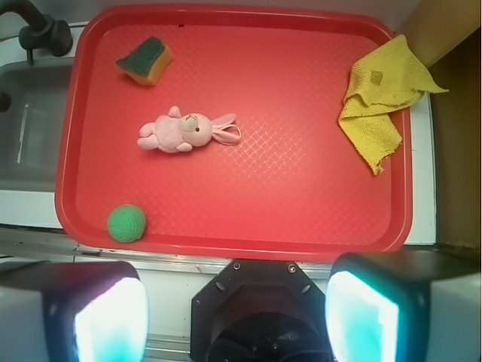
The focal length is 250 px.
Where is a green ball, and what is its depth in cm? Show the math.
Position in the image: (126, 223)
Edge pixels: (108, 223), (146, 223)
Span in the image = 146 - 108 = 38 px
Actual span ~ 4.0 cm
Depth = focal length * actual span / span in the image = 250 * 4.0 / 38 = 26.3 cm
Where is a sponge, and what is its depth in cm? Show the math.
Position in the image: (144, 61)
Edge pixels: (131, 77), (165, 43)
Span in the image = sqrt((165 - 131)**2 + (77 - 43)**2) = 48 px
Actual span ~ 5.6 cm
Depth = focal length * actual span / span in the image = 250 * 5.6 / 48 = 29.2 cm
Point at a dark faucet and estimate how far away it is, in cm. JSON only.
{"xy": [34, 31], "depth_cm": 28.9}
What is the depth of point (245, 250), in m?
0.276
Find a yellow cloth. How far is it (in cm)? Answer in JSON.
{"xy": [380, 97], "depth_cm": 29.0}
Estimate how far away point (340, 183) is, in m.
0.290
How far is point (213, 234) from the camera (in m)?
0.289
